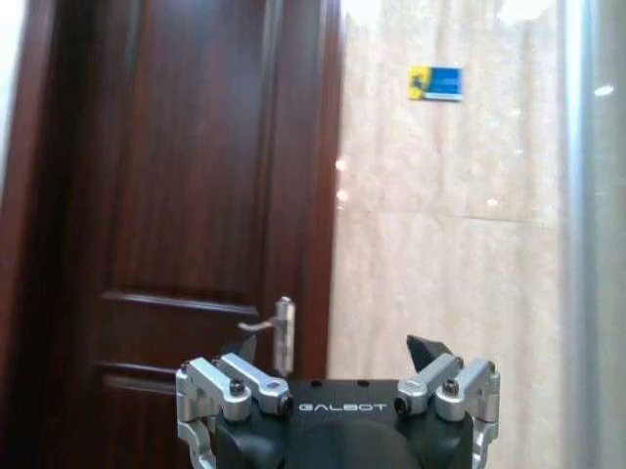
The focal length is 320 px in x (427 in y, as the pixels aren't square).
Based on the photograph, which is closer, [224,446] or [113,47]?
[224,446]

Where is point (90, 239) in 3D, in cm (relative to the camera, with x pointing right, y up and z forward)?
(-64.2, -0.5, 89.4)

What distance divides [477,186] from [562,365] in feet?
1.10

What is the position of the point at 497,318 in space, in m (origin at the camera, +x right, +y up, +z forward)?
(0.394, -0.132, 0.688)

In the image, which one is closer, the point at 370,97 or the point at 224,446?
the point at 224,446

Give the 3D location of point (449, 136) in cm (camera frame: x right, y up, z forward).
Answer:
(31.1, 17.8, 74.1)

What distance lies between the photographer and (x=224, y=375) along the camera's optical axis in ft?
0.45

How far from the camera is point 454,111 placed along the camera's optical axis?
747 mm

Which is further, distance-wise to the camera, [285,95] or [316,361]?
[285,95]

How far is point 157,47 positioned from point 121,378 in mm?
717

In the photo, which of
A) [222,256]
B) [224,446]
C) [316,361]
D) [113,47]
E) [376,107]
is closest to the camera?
[224,446]

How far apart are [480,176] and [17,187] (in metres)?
1.13

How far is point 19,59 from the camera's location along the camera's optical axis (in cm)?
83.2

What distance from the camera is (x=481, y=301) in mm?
694

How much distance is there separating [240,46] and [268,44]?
84 millimetres

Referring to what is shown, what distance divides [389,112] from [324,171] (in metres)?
0.19

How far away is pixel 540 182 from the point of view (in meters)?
0.71

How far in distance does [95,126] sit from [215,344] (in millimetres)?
605

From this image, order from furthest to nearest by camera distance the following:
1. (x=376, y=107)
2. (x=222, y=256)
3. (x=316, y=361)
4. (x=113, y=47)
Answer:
(x=113, y=47) → (x=222, y=256) → (x=376, y=107) → (x=316, y=361)

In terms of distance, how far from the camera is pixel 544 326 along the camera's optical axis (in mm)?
678

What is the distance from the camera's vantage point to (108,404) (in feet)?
2.76

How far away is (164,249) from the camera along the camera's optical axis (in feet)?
2.86

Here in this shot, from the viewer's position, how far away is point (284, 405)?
0.400 feet
